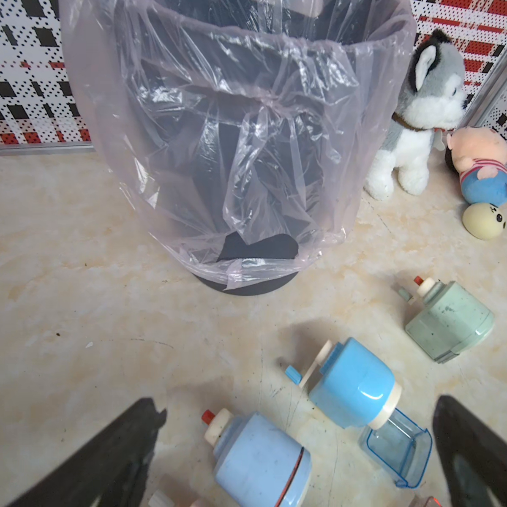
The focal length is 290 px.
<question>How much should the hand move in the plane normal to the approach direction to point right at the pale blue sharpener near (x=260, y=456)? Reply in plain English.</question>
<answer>Translate 0.024 meters left and 0.135 meters down.</answer>
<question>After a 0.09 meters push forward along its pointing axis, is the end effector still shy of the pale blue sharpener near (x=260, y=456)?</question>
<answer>no</answer>
